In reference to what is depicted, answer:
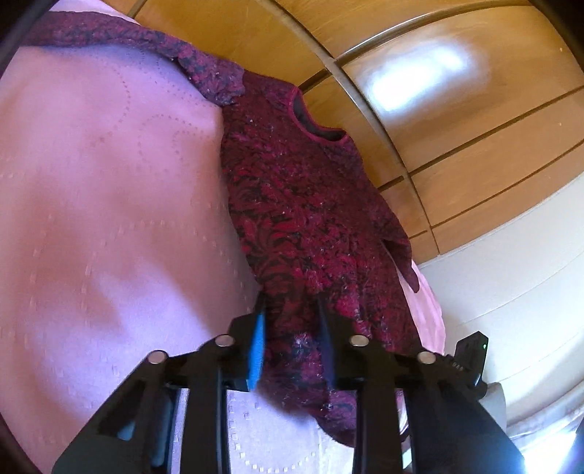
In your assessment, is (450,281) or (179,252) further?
(450,281)

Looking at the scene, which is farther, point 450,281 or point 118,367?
point 450,281

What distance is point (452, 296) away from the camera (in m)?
1.04

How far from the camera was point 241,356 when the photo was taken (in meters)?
0.07

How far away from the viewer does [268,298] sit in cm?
12.2

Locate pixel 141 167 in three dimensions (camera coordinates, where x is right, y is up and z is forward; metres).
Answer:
(-0.096, 0.049, 0.115)

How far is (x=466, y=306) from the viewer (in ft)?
3.16

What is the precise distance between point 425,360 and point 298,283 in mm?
81

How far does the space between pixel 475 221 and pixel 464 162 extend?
473 millimetres

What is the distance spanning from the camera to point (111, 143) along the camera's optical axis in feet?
0.32

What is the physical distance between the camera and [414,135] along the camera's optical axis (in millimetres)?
490

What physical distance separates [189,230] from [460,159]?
0.80m

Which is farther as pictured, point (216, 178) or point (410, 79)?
point (410, 79)

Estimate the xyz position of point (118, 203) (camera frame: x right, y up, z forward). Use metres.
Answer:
(-0.096, 0.022, 0.096)

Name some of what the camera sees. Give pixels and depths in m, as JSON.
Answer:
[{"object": "glossy wooden cupboard doors", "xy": [456, 121], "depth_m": 0.429}, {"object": "pale pink quilted bedspread", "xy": [108, 218], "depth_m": 0.089}]

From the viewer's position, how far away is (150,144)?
0.13 meters

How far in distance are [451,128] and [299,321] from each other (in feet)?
2.22

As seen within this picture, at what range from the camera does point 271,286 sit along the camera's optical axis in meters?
0.13
